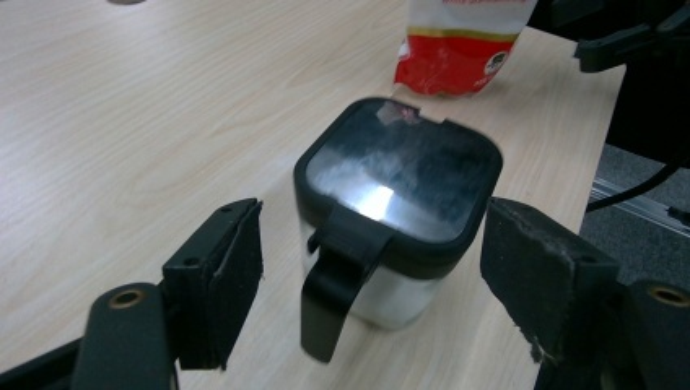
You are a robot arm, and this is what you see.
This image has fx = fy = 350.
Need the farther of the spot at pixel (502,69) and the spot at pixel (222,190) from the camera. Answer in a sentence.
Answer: It's the spot at pixel (502,69).
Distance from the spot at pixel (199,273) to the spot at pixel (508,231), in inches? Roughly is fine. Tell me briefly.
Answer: Roughly 3 inches in a straight line.
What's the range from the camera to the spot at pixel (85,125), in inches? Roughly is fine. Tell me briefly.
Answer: 11 inches from the camera.
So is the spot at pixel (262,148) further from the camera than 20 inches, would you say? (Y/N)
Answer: N
